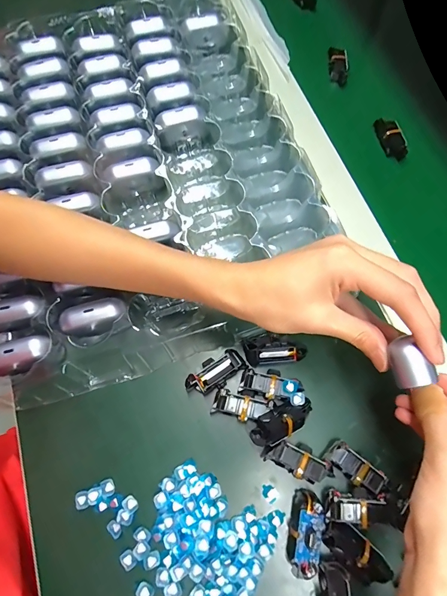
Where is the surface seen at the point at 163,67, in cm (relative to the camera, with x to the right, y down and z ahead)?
(-7.0, -27.2, 41.1)

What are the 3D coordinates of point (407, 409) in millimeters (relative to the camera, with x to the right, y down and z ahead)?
(135, 82, 239)

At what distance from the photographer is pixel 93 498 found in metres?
0.274

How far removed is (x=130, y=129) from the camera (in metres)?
0.377

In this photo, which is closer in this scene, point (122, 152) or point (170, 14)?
point (122, 152)

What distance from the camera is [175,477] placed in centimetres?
27.8

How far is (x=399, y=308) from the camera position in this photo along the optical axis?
192 millimetres

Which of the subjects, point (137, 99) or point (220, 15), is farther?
point (220, 15)

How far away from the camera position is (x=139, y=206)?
0.377 meters

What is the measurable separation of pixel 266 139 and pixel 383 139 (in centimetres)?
13.7

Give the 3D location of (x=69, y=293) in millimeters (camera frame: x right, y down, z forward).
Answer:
(-139, -4, 317)

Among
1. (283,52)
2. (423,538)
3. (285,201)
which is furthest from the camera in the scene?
(283,52)

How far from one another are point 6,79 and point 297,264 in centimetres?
41.3

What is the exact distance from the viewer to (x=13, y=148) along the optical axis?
37.1cm

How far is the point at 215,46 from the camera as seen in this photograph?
44.2 centimetres

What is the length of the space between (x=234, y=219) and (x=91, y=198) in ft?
0.473

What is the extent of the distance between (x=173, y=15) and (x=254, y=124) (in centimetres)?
17.9

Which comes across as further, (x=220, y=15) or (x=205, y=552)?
(x=220, y=15)

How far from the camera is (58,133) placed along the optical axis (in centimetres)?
37.9

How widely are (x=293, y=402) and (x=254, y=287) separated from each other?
0.113 metres

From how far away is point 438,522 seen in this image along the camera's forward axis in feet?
0.587

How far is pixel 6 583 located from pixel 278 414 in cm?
22.2

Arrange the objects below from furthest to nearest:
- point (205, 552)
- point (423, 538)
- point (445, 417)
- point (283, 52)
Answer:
1. point (283, 52)
2. point (205, 552)
3. point (445, 417)
4. point (423, 538)
